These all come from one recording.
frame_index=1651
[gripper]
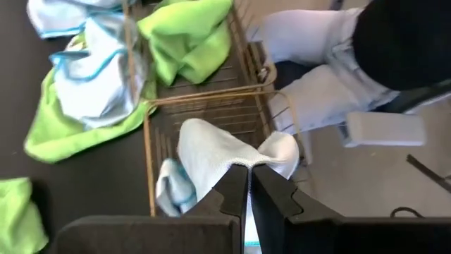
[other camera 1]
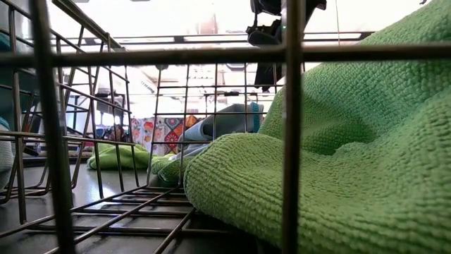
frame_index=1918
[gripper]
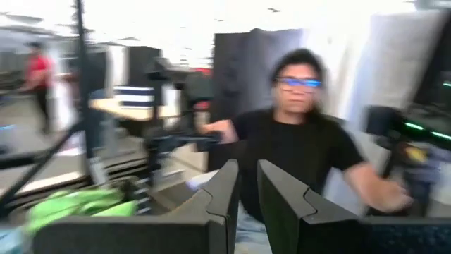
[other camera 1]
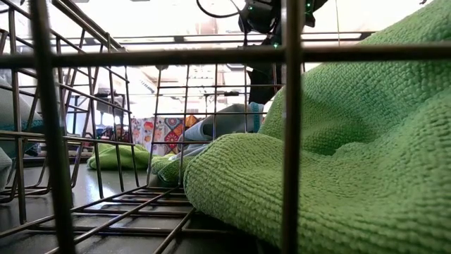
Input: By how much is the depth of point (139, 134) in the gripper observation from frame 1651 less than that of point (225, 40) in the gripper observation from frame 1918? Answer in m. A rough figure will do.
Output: 2.01 m
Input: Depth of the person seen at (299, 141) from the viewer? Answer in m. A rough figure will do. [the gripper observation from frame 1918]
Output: 0.87 m
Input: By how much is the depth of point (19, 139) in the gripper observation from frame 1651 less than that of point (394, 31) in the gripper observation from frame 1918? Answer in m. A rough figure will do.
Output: 0.96 m
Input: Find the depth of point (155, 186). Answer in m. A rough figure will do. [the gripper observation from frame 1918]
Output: 0.96 m
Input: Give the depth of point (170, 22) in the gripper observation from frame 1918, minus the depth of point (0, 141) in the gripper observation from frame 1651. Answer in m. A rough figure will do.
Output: 3.47 m
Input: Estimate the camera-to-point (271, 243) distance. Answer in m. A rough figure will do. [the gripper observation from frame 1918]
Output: 0.08 m
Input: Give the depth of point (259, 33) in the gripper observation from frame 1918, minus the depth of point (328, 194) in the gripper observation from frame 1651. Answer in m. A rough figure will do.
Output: 0.91 m
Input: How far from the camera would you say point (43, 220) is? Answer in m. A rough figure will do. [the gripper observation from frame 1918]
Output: 0.53 m
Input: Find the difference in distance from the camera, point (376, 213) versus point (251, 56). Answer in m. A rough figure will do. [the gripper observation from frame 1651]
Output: 0.78 m
